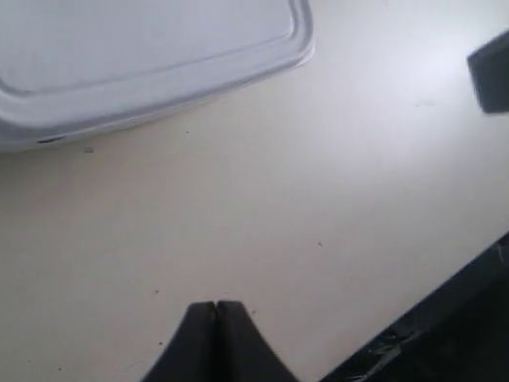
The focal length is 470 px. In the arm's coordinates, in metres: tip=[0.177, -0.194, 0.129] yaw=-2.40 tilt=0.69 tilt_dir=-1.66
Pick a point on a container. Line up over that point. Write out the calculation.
Container: pixel (126, 58)
Going straight down, the gripper lands at: (67, 292)
Error right in the picture ~ 0.007 m
Error up in the picture ~ 0.104 m
Picture right, in the arm's axes = (cos(yaw), sin(yaw)) = (cos(-2.40), sin(-2.40)) = (-0.737, -0.675)
Picture up, in the arm's axes = (-sin(yaw), cos(yaw)) = (0.675, -0.737)
Move = error right * picture right + error up * picture up = 0.007 * (-0.737, -0.675) + 0.104 * (0.675, -0.737) = (0.065, -0.081) m
New position = tip + move = (0.177, -0.194) + (0.065, -0.081) = (0.242, -0.275) m
Distance to move = sqrt(0.065**2 + (-0.081)**2) = 0.104 m
Lined up already (within 0.02 m)? 0.104 >= 0.02, so no
